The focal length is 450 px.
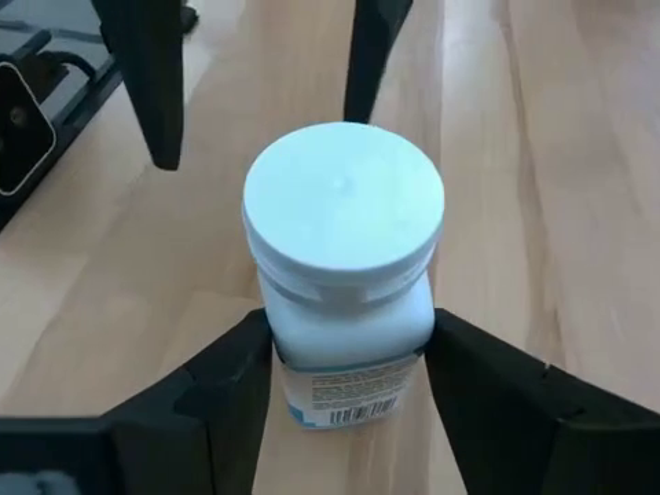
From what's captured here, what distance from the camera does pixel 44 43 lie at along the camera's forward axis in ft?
0.682

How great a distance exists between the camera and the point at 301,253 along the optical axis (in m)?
0.077

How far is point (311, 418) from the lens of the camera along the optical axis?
125 mm

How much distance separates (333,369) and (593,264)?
149 millimetres

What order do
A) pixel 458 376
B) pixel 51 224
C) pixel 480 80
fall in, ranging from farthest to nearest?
pixel 480 80 → pixel 51 224 → pixel 458 376

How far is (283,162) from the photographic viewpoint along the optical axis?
9.0cm

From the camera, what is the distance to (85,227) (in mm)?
187

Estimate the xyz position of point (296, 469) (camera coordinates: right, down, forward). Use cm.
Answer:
(-1.0, 6.8, 13.5)

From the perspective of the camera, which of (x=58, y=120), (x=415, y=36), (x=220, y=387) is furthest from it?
(x=415, y=36)

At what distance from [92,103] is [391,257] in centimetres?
23.1

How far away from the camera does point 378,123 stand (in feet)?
0.800

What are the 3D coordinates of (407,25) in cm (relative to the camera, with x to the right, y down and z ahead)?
(5.4, -15.5, 31.6)

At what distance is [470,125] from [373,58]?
0.468 ft

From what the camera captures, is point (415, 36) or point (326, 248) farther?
point (415, 36)

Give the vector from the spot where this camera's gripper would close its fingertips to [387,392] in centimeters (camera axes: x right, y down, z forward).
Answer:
(1.1, 1.8, 0.7)

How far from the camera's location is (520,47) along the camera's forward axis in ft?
1.002

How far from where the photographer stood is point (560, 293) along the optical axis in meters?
0.184

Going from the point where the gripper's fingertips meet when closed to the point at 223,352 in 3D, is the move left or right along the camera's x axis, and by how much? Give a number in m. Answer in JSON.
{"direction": "left", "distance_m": 0.023}

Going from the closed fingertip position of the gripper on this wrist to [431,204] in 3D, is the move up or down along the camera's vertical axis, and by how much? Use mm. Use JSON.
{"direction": "up", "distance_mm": 28}

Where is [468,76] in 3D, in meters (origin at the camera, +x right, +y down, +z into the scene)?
(0.084, -0.105, 0.279)

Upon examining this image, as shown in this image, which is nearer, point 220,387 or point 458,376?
point 220,387

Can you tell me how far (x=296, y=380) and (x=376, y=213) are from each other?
0.046 metres

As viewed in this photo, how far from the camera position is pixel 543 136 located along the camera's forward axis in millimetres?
246

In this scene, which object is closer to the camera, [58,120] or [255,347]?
[255,347]

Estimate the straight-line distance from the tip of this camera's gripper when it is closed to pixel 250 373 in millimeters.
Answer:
36

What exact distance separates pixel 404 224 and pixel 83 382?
127mm

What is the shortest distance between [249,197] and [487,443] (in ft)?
0.199
